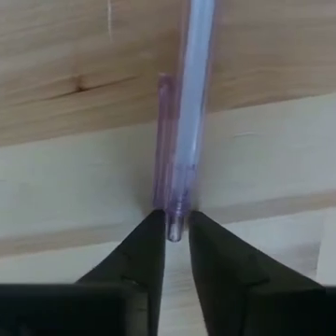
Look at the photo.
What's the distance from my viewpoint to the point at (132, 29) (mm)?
Approximately 79 mm.
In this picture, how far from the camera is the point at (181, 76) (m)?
Roughly 0.086 m from the viewpoint.
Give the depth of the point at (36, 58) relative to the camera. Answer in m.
The camera is 0.079 m from the point at (36, 58).
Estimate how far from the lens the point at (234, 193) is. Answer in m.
I'd estimate 0.107 m.
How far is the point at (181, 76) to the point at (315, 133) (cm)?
Somewhere around 4.8 cm.
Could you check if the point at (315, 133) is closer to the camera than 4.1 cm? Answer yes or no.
No
